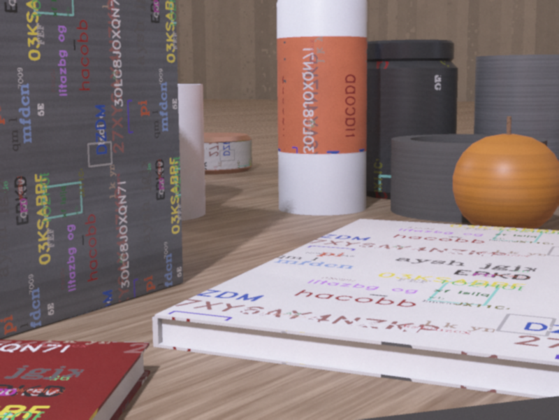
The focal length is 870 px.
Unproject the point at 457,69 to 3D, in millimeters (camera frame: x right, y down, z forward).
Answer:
(131, -103, 637)

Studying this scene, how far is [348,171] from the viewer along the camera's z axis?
567 mm

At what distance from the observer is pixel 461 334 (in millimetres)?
262

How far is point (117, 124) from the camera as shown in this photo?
33.8cm

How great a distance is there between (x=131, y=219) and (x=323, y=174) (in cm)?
23.3

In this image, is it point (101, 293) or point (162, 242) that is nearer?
point (101, 293)

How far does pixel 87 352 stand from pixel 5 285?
61mm

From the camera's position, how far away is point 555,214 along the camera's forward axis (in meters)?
0.56

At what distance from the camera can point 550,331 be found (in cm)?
26.5

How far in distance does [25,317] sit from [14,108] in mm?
74

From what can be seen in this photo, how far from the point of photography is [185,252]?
449mm

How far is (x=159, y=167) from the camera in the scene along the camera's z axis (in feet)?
1.18

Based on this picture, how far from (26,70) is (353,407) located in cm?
16.1

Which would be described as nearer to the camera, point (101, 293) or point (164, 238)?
point (101, 293)

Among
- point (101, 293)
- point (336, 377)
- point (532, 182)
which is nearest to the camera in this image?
point (336, 377)

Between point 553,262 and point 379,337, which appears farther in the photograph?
point 553,262

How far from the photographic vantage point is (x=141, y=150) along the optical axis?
350mm

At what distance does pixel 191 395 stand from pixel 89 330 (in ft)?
0.26

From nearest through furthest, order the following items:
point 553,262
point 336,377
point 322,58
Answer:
point 336,377 → point 553,262 → point 322,58

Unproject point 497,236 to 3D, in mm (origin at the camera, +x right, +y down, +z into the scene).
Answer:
(106, 13, 423)

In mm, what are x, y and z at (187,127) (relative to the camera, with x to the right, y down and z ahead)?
(-58, -52, 546)

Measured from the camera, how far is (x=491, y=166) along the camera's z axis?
467mm

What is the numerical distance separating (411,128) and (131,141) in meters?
0.32
